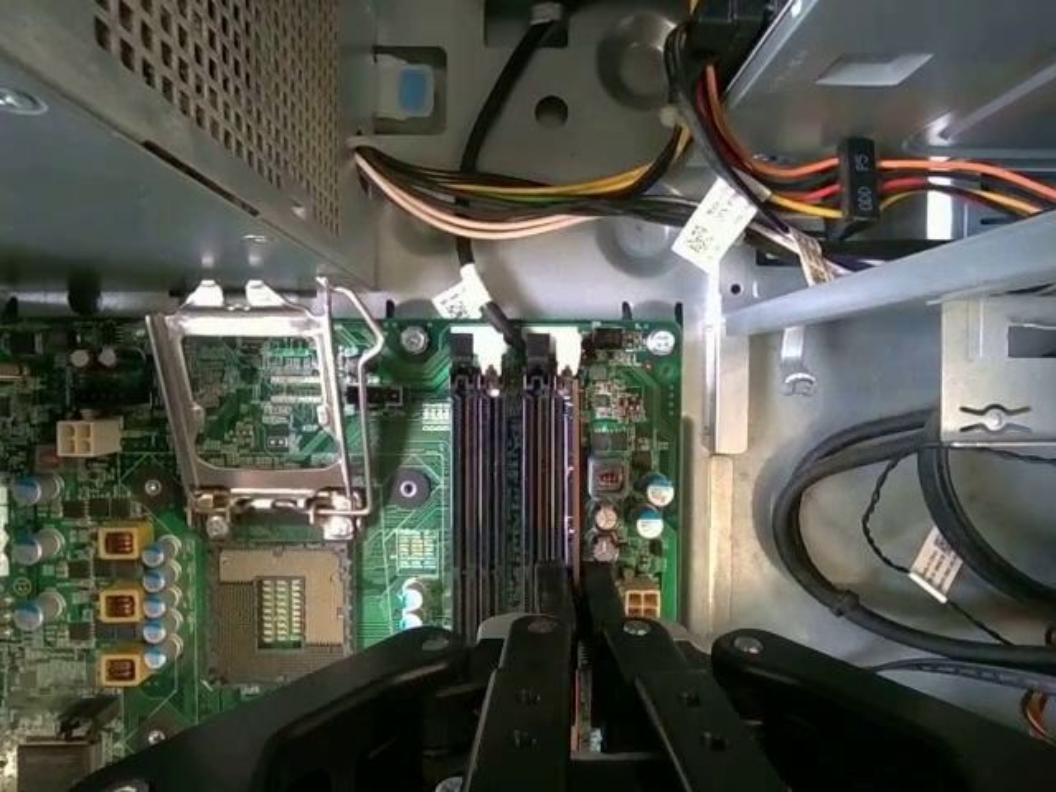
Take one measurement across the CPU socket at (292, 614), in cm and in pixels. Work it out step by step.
Actual size: about 3.9 cm
Edge pixels: (210, 614), (345, 614)
Apparent size = 345 - 210 = 135 px
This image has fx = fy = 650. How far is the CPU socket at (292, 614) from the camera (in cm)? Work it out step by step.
Depth = focal length * actual size / apparent size = 650 * 3.9 / 135 = 18.8 cm
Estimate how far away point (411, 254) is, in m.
0.198
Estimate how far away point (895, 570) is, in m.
0.206
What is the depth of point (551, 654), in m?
0.108
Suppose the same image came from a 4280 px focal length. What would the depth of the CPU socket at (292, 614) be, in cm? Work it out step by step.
Depth = focal length * actual size / apparent size = 4280 * 3.9 / 135 = 123.6 cm
